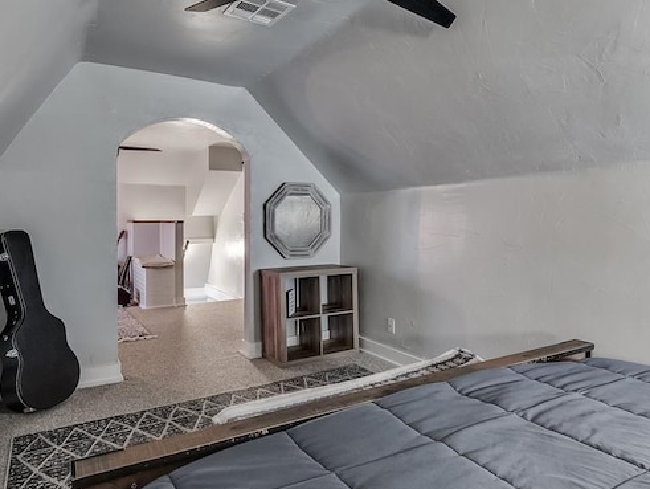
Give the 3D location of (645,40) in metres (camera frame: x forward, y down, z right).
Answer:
(1.80, -0.80, 1.25)

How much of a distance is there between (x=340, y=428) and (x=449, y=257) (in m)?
2.28

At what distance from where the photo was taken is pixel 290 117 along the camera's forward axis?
3.66 metres

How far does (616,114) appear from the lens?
2.13 meters

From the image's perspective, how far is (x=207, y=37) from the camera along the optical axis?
264 centimetres

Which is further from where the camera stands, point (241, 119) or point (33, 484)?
point (241, 119)

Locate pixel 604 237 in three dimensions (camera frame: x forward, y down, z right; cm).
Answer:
(246, -4, 147)

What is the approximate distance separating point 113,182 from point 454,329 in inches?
108

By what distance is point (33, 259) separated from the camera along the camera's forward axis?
2744 mm

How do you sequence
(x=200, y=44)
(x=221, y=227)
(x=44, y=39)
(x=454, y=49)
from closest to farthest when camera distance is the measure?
(x=44, y=39) → (x=454, y=49) → (x=200, y=44) → (x=221, y=227)

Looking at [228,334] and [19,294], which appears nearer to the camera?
[19,294]

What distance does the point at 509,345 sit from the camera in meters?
2.96

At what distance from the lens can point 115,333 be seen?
321 centimetres

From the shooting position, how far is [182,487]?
969 mm

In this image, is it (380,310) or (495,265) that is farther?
(380,310)

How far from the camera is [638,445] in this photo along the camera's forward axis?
1218 millimetres

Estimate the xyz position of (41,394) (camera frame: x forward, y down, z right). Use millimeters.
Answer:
(2623, 925, -1757)

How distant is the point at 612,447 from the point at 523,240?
1.79 metres

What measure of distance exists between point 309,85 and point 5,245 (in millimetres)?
2274

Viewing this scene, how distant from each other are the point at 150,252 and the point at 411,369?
16.8 ft

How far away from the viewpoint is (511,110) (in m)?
2.42

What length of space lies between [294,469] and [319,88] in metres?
2.66

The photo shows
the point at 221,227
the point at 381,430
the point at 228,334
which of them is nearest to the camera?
the point at 381,430
